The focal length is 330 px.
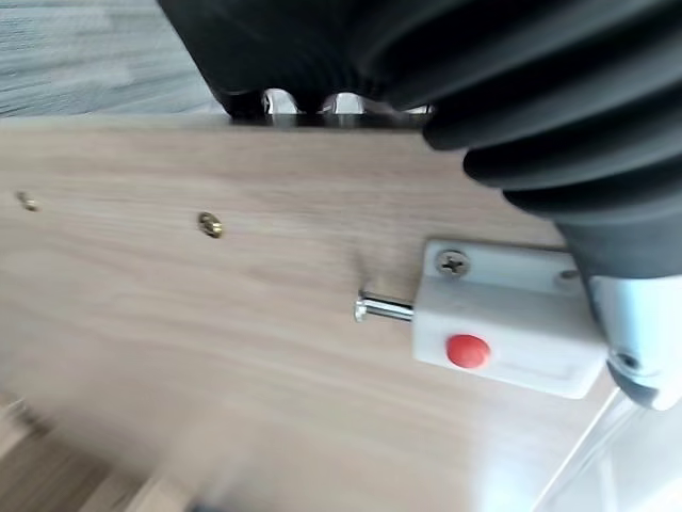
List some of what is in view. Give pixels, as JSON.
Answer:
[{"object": "white latch", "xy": [505, 331]}]

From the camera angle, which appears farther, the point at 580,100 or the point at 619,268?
the point at 619,268

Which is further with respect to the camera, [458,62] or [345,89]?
[345,89]

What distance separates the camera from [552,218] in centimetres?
6.4

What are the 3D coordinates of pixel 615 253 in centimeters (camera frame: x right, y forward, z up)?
(5.4, 6.8, 0.4)

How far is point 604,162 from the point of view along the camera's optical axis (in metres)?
0.052

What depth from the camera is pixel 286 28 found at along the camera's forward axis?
6.6 centimetres

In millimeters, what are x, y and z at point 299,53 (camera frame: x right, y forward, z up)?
(-11, 73, 48)

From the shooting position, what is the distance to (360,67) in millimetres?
64

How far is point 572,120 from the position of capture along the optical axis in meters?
0.051

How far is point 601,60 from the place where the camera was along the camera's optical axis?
4.4 centimetres

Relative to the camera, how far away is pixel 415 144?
91 mm

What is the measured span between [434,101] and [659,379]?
0.085m

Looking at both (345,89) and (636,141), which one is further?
(345,89)

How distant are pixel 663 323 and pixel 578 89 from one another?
0.191 ft

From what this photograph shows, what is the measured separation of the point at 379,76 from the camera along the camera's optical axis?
0.062 m

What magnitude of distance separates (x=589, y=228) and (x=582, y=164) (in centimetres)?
1.8
